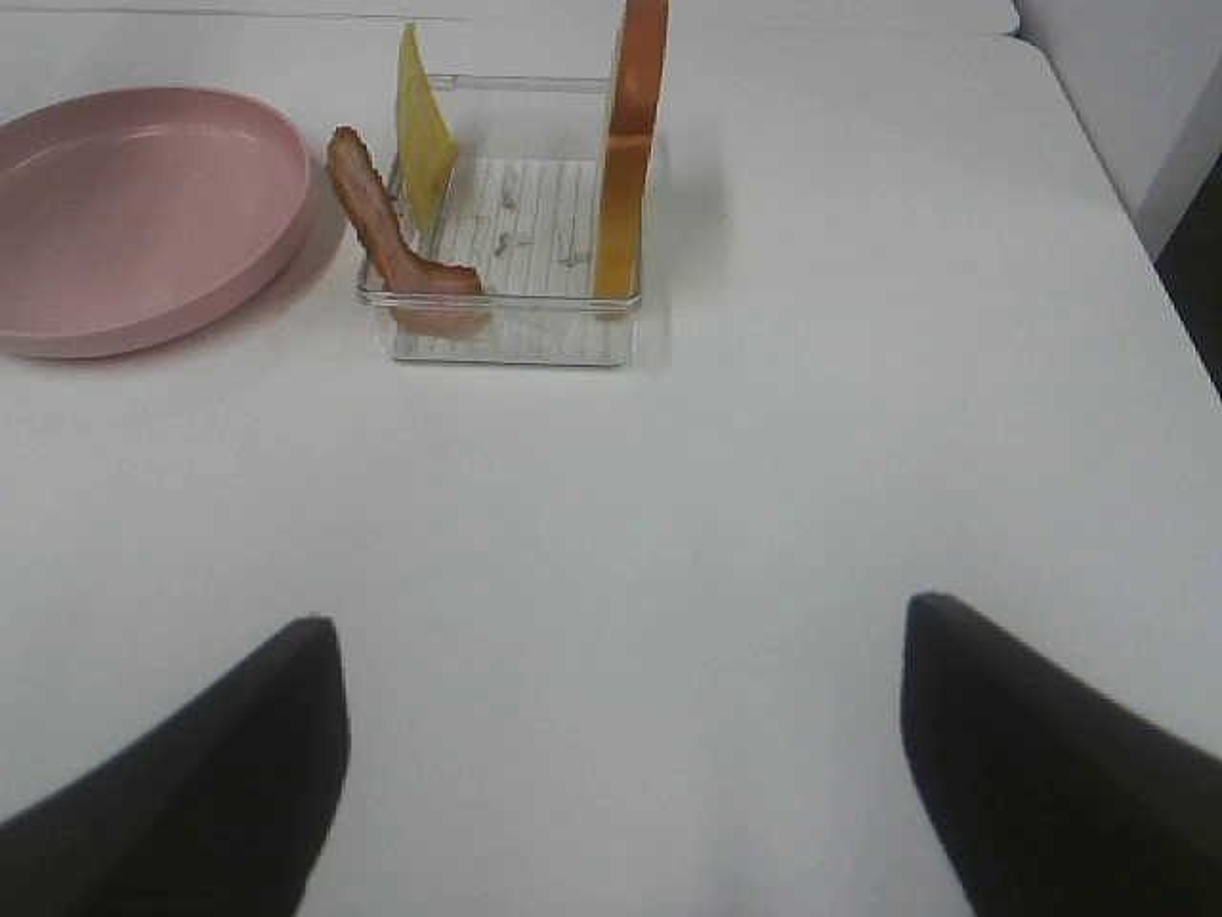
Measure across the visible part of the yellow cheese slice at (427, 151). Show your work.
Actual size ≈ 9.1 cm
Opposite edges: (420, 57), (434, 226)
Size in pixels = √((434 - 420)² + (226 - 57)²) = 170 px
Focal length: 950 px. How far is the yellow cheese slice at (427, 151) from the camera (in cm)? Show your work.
Distance from the camera = focal length · actual size / size in pixels = 950 · 9.1 / 170 = 50.9 cm
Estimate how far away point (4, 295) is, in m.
0.498
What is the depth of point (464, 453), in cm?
44.1
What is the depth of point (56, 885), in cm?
6.5
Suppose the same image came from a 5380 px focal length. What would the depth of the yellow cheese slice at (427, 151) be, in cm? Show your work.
Distance from the camera = focal length · actual size / size in pixels = 5380 · 9.1 / 170 = 288.0 cm
